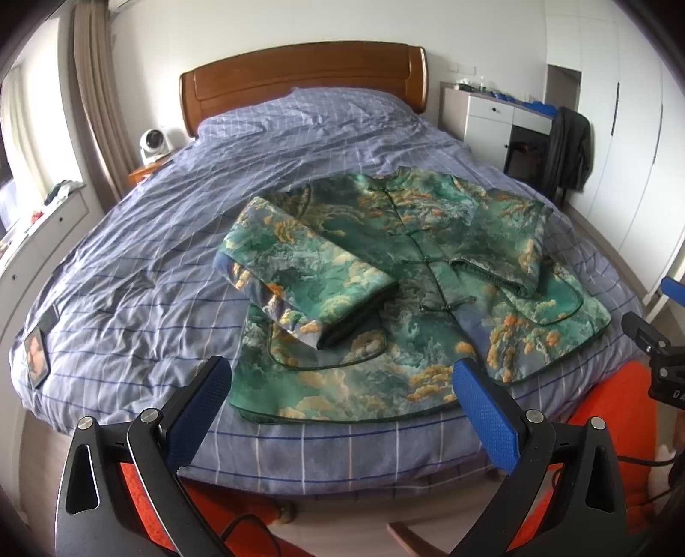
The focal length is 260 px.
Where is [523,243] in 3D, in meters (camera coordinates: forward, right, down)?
(0.396, 0.332, -0.076)

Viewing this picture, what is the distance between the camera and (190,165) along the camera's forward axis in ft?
3.106

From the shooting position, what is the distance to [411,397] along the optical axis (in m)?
0.245

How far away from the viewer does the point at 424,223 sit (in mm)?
490

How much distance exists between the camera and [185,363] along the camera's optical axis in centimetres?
29.9

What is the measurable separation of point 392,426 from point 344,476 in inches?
2.83

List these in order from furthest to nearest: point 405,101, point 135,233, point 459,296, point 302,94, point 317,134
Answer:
point 405,101 → point 302,94 → point 317,134 → point 135,233 → point 459,296

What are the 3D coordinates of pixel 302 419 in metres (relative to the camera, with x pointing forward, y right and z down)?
(0.232, -0.038, 0.131)

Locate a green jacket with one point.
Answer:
(385, 266)

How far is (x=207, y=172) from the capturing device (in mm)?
830

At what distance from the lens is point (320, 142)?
3.345ft

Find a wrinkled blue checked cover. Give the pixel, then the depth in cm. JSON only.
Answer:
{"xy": [171, 240], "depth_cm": 49.3}

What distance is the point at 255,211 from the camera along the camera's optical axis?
45.3 cm

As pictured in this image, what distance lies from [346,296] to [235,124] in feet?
5.161

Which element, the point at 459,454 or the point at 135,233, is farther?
the point at 135,233

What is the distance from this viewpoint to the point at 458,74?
1574mm

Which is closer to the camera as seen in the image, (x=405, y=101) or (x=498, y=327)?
(x=498, y=327)

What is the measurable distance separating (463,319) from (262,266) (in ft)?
0.900

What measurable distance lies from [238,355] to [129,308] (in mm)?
264
